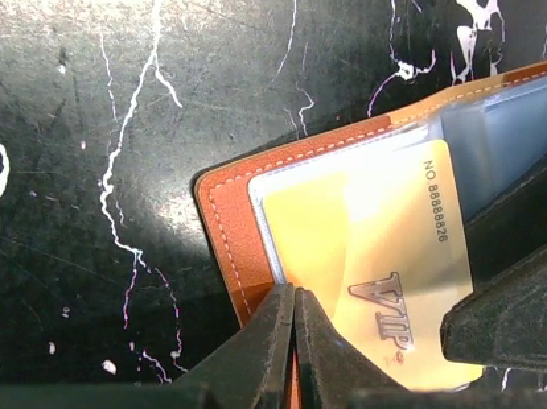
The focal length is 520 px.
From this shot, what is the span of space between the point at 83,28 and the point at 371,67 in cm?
7.9

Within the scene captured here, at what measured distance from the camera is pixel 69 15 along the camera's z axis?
116 millimetres

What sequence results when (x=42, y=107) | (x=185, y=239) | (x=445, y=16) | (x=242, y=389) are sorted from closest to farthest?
(x=242, y=389) < (x=42, y=107) < (x=185, y=239) < (x=445, y=16)

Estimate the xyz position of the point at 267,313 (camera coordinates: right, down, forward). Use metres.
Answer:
(-0.001, 0.025, 0.116)

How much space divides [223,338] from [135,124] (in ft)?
0.21

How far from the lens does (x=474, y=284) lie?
0.15m

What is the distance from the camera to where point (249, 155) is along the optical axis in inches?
5.53

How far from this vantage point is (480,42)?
17.2cm

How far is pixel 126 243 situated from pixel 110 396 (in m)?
0.10

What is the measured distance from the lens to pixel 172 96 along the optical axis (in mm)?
129

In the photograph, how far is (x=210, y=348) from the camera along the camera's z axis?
0.477 ft

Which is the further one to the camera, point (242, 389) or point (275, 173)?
point (275, 173)

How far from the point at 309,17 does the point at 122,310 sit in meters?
0.09

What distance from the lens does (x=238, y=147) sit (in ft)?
0.46

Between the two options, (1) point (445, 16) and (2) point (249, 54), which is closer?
(2) point (249, 54)

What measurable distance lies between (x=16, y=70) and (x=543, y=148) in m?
0.14

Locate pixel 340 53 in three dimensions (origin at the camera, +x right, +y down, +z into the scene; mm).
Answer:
(19, -43, 148)

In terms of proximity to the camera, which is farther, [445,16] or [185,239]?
[445,16]

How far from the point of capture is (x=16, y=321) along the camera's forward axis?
0.396ft

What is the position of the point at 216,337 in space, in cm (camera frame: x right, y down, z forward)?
(-1.6, 3.8, 14.5)

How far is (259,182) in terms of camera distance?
13.7 centimetres

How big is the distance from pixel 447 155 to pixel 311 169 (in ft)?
0.13

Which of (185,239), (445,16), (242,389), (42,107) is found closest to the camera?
(242,389)
